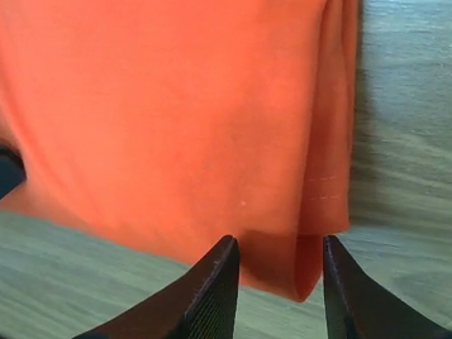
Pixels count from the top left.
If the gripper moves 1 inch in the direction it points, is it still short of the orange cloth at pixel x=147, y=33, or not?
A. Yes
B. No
A. Yes

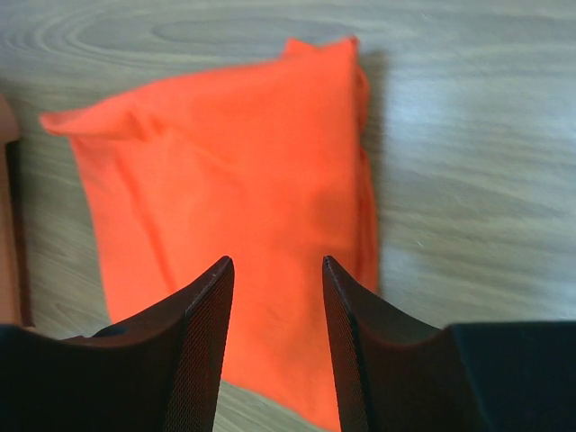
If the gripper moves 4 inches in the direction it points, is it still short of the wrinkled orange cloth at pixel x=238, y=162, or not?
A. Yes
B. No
B. No

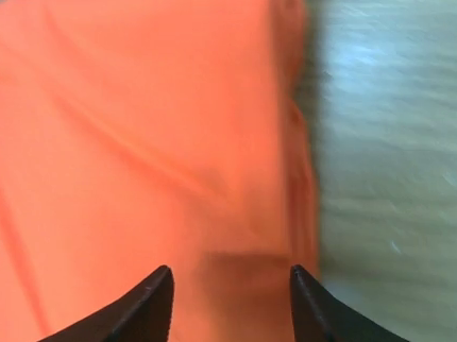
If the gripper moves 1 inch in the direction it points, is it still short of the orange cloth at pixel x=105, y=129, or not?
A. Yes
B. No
A. Yes

